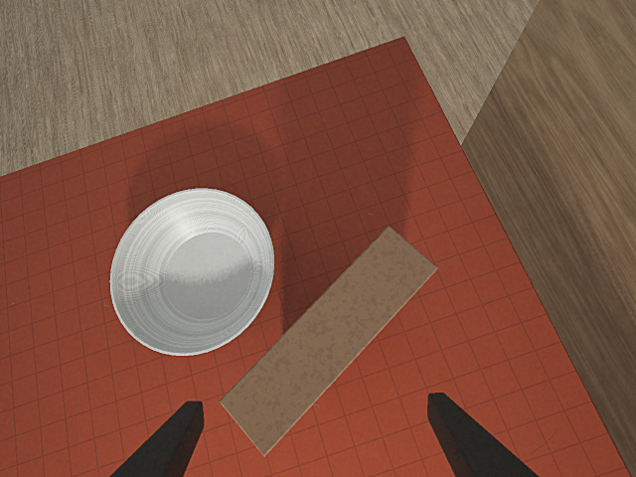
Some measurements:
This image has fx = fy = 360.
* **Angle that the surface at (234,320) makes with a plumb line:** 42°
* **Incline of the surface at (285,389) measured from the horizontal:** 0°
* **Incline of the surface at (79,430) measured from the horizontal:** 0°
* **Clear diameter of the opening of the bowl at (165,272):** 15.8 cm
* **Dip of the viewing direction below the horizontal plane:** 73°
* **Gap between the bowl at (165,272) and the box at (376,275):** 4.7 cm
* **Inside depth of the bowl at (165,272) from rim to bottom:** 4.1 cm
